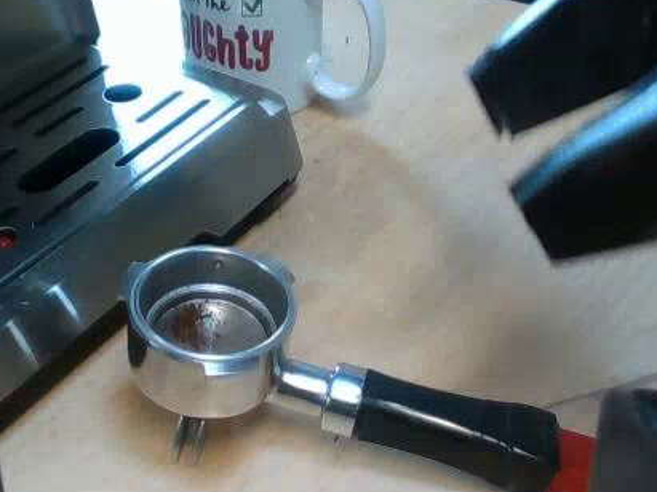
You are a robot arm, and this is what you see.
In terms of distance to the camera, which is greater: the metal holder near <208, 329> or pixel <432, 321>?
Pixel <432, 321>.
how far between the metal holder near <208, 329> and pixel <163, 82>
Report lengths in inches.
6.5 inches.
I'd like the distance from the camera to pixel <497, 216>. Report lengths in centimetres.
48.7 centimetres.
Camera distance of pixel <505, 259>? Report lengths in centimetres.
46.0 centimetres.
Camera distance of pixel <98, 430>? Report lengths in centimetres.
37.3 centimetres.
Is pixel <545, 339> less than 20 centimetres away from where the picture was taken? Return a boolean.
False
